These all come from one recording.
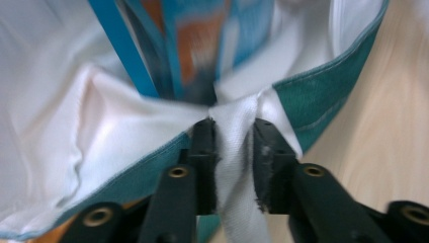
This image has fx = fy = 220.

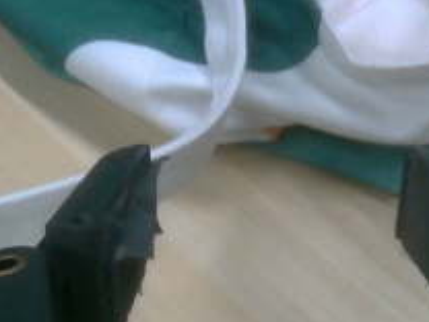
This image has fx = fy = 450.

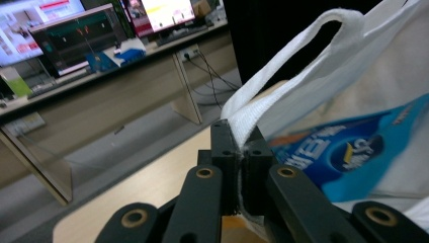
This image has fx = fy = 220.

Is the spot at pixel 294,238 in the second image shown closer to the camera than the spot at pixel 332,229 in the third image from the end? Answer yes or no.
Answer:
no
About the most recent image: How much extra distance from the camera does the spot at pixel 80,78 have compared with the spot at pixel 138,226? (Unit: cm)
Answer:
141.8 centimetres
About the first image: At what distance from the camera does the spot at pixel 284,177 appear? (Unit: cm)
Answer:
7.4 centimetres
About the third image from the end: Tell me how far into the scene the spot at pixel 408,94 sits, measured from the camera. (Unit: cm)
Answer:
19.7 centimetres
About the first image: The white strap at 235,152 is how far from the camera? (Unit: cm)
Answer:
9.5 centimetres
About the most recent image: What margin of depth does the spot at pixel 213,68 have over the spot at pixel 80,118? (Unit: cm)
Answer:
49.1 centimetres
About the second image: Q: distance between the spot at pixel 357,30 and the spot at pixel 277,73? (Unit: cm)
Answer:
4.8 centimetres
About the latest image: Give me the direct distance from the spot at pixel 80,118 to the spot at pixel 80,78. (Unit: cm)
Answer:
27.3 centimetres
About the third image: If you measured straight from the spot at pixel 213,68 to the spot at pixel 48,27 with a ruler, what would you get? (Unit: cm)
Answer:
126.7 centimetres
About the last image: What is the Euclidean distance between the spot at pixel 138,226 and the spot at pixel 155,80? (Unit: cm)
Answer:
172.5 centimetres
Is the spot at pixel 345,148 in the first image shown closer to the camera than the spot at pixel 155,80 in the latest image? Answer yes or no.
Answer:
yes
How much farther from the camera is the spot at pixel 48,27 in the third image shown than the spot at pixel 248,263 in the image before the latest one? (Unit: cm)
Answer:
137.9 centimetres
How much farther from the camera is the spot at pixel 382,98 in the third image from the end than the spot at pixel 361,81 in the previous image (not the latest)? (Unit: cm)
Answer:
3.3 centimetres
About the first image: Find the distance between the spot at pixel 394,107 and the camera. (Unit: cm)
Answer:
19.0 centimetres
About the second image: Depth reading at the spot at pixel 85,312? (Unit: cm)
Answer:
7.2 centimetres
